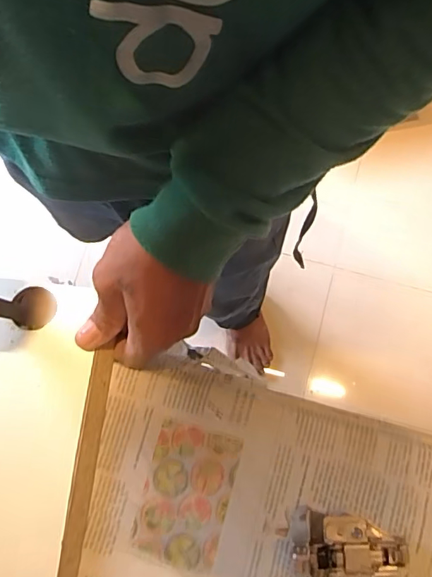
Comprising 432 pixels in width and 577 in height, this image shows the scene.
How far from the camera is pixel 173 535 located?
1.168ft

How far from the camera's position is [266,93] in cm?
27.5

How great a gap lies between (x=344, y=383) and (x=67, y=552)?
0.874m

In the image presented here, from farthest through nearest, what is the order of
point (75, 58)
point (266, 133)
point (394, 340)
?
point (394, 340) → point (266, 133) → point (75, 58)

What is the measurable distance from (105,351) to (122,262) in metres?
0.096

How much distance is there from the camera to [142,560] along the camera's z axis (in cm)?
35.4

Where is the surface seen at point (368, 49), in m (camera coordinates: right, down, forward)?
(0.078, -0.123, 0.254)

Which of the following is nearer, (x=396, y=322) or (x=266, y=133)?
(x=266, y=133)

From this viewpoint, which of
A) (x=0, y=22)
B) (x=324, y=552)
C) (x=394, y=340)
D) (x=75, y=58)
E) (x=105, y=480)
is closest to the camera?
(x=0, y=22)

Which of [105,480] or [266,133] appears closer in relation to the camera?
[266,133]

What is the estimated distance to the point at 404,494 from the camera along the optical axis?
357 mm

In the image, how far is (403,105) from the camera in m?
0.277

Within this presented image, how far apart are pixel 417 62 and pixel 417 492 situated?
11.40 inches

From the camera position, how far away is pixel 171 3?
246mm

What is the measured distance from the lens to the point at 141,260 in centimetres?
31.5

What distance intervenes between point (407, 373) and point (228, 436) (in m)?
0.906

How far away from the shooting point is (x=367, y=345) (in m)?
1.166

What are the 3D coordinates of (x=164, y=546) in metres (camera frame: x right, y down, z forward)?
(-0.037, 0.188, 0.354)

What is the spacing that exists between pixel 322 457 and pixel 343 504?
1.42 inches

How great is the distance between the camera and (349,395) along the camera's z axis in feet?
3.677

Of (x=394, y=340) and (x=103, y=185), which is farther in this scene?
(x=394, y=340)

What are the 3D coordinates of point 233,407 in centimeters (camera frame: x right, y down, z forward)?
(1.4, 9.3, 38.0)

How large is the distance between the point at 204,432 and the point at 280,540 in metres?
0.095
